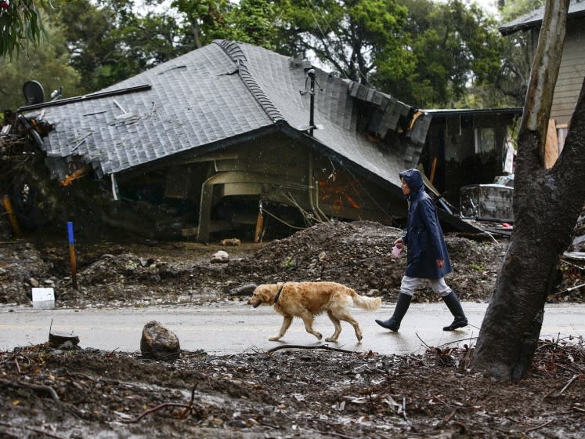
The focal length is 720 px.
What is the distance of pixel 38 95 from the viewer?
22.7 metres

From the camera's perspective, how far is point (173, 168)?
19.1 metres

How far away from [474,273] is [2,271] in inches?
374

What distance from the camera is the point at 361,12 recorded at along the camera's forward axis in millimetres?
49364

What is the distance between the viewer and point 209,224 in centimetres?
1903

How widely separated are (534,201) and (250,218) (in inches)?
535

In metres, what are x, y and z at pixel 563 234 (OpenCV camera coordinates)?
(2.48, 0.14, 6.65)

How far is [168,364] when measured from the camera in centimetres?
704

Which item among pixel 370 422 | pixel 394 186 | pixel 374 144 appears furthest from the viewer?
pixel 374 144

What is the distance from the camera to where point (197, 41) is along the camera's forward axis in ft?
122

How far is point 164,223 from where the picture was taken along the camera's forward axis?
19.2 metres

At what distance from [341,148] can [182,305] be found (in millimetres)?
9393

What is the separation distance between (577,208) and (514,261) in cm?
73

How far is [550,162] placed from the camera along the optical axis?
2349cm

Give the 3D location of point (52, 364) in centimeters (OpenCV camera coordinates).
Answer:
(-199, 120, 598)

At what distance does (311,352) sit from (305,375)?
1.20 meters

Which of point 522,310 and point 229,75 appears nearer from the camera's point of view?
point 522,310

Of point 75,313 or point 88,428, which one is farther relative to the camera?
point 75,313

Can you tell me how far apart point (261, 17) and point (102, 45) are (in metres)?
21.2

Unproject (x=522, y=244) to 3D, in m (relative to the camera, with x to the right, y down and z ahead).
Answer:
(2.14, 0.24, 6.75)

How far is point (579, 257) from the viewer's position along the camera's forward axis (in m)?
14.0

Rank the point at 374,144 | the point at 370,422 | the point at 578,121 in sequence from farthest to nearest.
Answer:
the point at 374,144, the point at 578,121, the point at 370,422

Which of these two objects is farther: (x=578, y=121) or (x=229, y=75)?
(x=229, y=75)
